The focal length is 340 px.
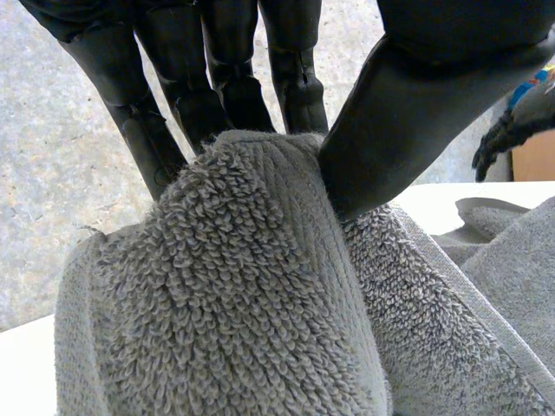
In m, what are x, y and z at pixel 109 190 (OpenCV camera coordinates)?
(-0.281, -0.035, 0.565)

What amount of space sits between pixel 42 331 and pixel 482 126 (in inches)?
52.96

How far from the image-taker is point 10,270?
1.639 ft

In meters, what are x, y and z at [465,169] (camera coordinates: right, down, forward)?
(0.627, -0.139, 1.135)

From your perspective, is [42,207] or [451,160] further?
[451,160]

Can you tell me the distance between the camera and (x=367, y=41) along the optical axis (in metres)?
0.86

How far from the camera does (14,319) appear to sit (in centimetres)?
50.3

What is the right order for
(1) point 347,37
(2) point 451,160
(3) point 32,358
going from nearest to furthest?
(3) point 32,358 → (1) point 347,37 → (2) point 451,160

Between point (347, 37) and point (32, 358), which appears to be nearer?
point (32, 358)

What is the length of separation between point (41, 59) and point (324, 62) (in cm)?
55.9

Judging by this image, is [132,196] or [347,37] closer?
[132,196]

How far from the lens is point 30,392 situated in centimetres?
34.5

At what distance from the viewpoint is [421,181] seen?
3.292 ft

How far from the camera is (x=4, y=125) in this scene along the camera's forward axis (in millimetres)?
488

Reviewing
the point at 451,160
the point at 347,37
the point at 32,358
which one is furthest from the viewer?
the point at 451,160

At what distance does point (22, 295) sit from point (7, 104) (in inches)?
11.11

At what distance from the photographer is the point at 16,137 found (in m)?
0.50

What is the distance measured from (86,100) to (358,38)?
2.122ft

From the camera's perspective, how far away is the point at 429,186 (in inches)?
36.47

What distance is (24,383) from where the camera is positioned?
0.36m

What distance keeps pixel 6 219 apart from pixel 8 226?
0.01 meters

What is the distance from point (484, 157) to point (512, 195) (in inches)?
14.68

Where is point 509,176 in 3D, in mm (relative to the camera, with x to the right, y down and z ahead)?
(899, -135, 1312)
